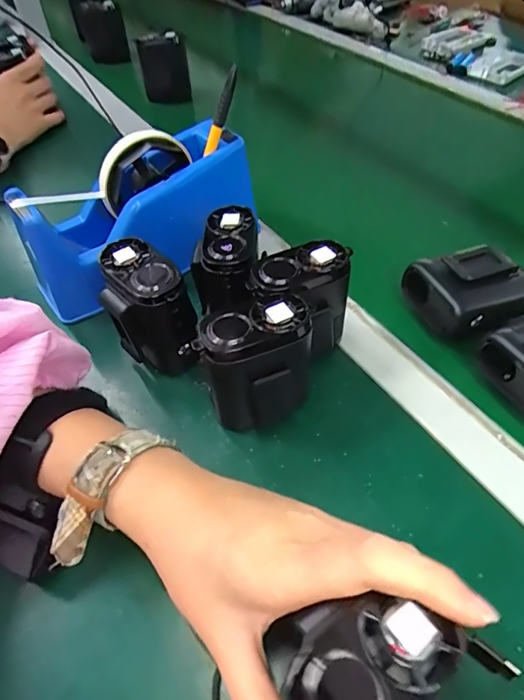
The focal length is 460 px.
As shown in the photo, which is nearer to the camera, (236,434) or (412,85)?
(236,434)

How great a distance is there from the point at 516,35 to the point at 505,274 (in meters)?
1.080

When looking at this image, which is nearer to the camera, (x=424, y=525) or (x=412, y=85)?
(x=424, y=525)

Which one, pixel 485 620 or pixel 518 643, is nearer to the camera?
pixel 485 620

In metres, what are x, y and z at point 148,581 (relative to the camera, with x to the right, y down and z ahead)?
(-0.061, 0.124, 0.248)

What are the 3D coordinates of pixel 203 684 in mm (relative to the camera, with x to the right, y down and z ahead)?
(-29, 165, 228)

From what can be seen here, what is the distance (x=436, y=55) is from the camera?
2.627 feet

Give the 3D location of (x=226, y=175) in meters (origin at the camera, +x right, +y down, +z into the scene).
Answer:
(-0.032, -0.160, 0.422)

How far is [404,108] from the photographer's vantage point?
2.563 ft

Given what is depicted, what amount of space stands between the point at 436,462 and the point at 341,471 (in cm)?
6.1

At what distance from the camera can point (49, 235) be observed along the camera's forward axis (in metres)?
0.363

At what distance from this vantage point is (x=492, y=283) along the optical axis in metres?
0.351

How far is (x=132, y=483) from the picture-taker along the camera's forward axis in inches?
8.67

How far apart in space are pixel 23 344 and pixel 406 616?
0.738 ft

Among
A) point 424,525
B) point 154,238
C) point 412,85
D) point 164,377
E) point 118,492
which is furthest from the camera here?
point 412,85

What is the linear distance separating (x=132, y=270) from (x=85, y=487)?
0.148 meters

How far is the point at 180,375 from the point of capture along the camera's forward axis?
1.141 feet

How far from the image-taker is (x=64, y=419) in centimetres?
24.7

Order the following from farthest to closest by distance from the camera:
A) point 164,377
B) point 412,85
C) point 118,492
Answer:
1. point 412,85
2. point 164,377
3. point 118,492

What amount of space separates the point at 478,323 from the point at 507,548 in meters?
0.160

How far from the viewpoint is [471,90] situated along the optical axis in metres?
0.699

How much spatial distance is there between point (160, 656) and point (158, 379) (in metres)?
0.178

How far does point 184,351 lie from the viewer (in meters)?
0.338
